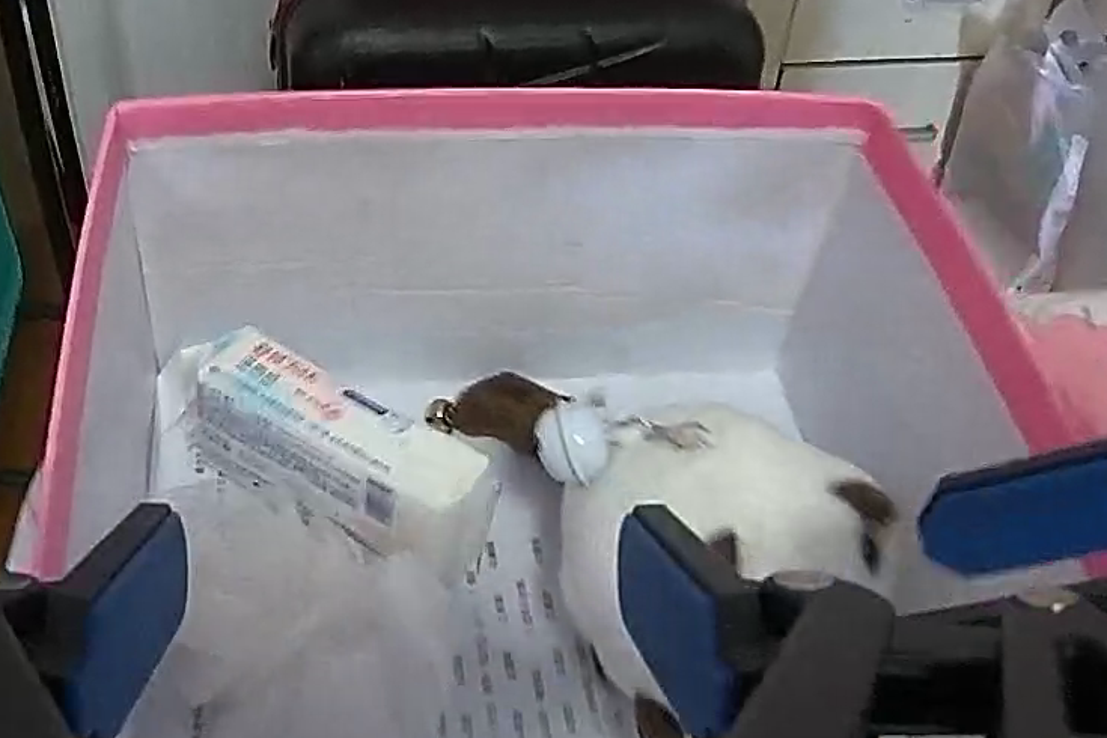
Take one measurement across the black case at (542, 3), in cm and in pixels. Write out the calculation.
True size: about 34.4 cm
Opposite edges: (279, 3), (746, 3)
Size in the image = 746 - 279 = 467 px
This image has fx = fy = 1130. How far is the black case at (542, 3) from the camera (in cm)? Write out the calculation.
Distance from the camera = focal length * true size / size in the image = 1130 * 34.4 / 467 = 83.2 cm
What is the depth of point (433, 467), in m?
0.273
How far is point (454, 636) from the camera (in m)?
0.280
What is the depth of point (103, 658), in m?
0.113
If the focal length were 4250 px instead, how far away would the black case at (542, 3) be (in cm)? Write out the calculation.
Distance from the camera = focal length * true size / size in the image = 4250 * 34.4 / 467 = 313.1 cm
